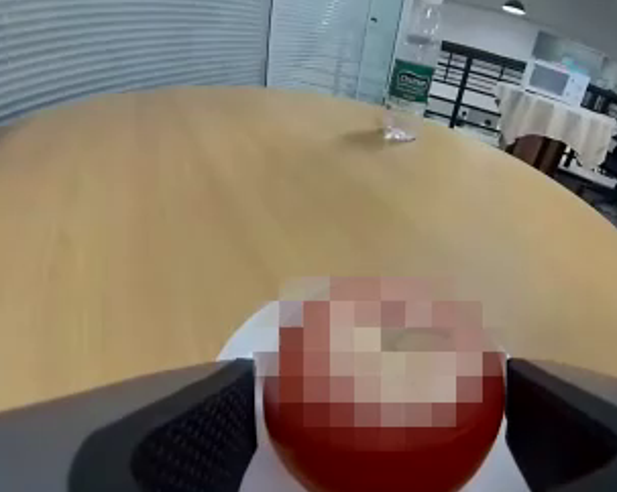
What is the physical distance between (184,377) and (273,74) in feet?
4.545

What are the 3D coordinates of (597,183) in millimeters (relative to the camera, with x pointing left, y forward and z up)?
(-2655, 2018, 553)

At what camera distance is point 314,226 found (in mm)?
247

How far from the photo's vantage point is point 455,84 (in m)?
2.893

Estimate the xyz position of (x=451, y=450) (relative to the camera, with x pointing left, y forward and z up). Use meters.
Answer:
(-0.037, 0.072, -0.059)

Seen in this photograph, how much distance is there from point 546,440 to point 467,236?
0.677 feet

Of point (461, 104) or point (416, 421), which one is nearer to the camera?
point (416, 421)

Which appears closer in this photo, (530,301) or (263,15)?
(530,301)

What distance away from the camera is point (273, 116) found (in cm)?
48.4

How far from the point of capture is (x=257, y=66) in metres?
1.120

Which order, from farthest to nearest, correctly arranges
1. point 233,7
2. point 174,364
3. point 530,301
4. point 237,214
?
point 233,7
point 237,214
point 530,301
point 174,364

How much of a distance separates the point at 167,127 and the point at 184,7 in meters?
0.618

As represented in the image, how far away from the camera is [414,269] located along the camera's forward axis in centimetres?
21.1

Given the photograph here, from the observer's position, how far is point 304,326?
9.8 cm

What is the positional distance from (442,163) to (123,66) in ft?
2.641

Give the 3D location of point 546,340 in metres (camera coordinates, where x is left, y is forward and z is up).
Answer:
(-0.148, 0.156, -0.065)

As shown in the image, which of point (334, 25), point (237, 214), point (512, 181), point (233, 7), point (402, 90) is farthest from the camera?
point (334, 25)

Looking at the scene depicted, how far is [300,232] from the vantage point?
0.240 m

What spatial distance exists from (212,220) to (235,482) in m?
0.190

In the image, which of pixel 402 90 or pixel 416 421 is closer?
pixel 416 421

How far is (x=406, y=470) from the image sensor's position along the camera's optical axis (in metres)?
0.073

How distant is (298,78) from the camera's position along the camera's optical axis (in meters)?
1.395
